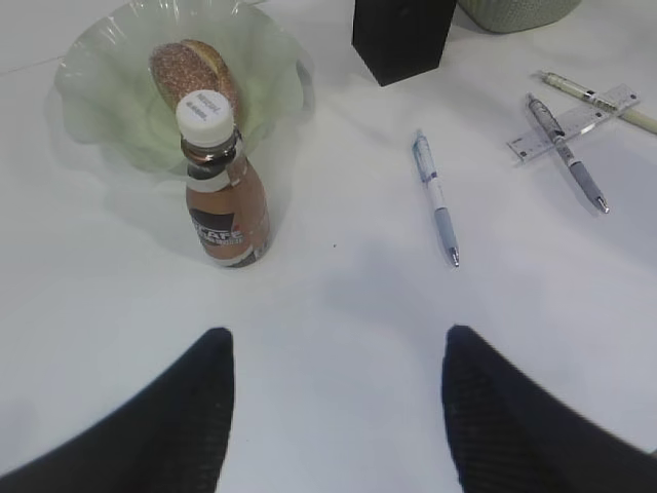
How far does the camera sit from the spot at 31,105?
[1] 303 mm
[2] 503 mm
2
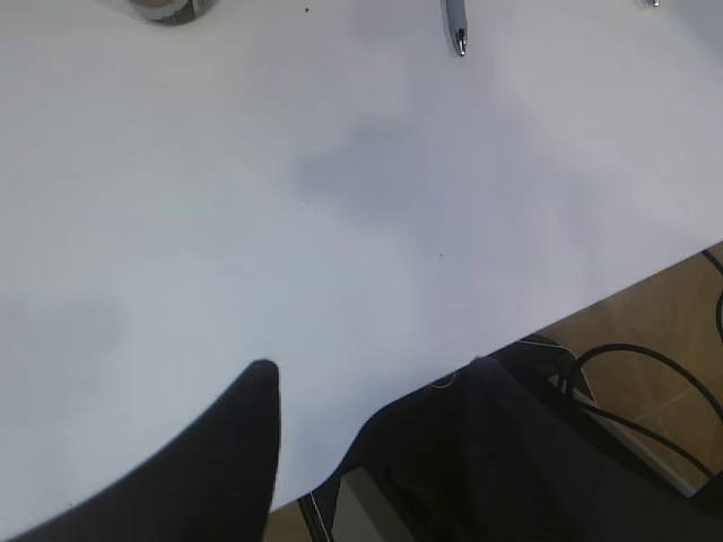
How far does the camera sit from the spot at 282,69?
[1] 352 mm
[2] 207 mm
1
